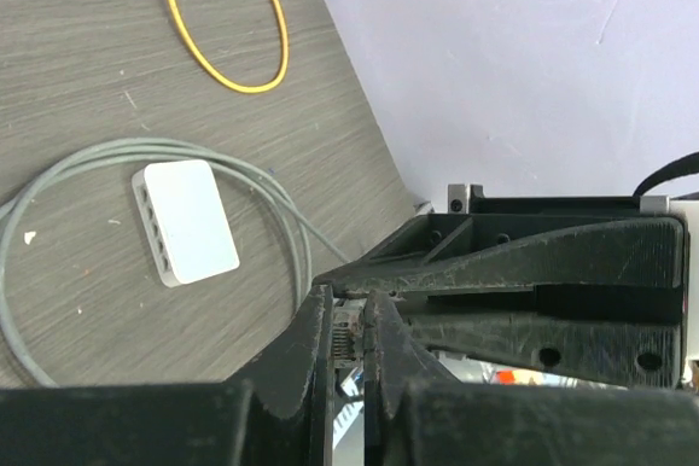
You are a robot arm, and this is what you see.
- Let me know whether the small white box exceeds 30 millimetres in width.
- Yep
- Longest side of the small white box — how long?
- Roughly 103 millimetres
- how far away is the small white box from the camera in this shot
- Roughly 443 millimetres
